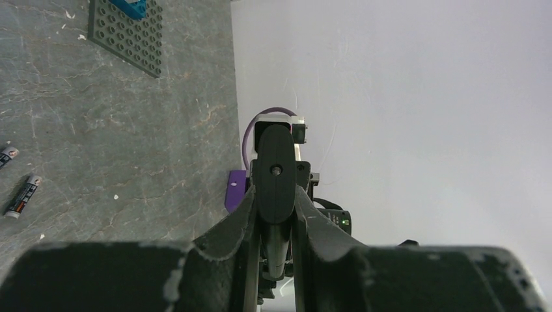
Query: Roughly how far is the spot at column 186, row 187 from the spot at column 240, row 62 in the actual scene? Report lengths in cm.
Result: 47.3 cm
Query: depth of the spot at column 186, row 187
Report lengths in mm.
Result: 534 mm
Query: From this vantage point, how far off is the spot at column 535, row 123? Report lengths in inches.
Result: 27.9 in
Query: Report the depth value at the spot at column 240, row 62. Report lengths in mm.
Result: 851 mm
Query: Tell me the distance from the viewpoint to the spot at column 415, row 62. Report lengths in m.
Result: 0.775 m
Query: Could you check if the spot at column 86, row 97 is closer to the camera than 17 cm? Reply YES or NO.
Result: NO
